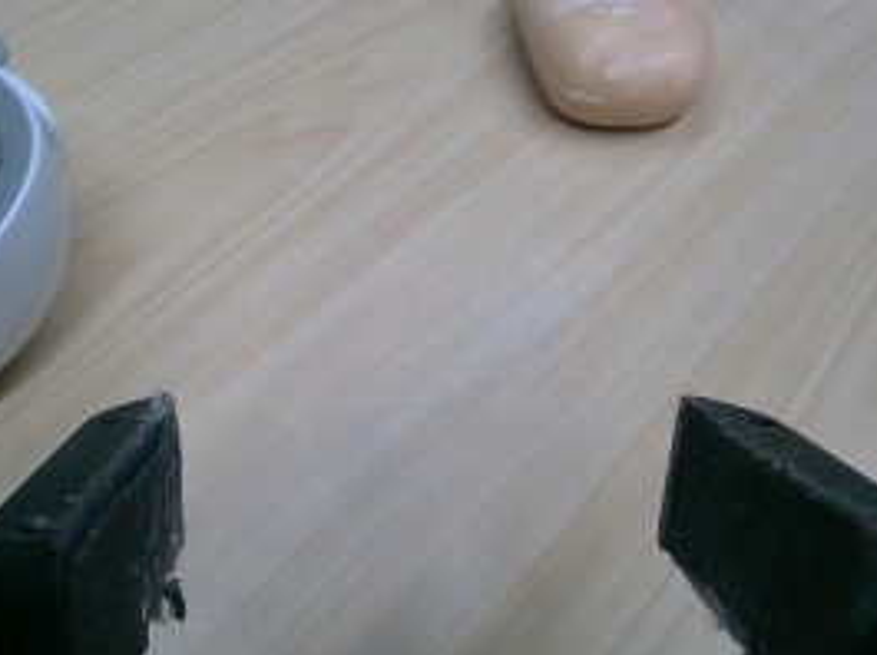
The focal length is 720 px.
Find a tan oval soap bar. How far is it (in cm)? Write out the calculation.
Location: (620, 54)
Opposite edges: (534, 62), (713, 62)
Size in the image = 713 - 534 = 179 px
Physical size ~ 5.3 cm
Distance from the camera = focal length * physical size / size in the image = 720 * 5.3 / 179 = 21.3 cm
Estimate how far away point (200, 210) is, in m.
0.207
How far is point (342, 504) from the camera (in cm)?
15.5
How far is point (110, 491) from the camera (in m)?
0.074
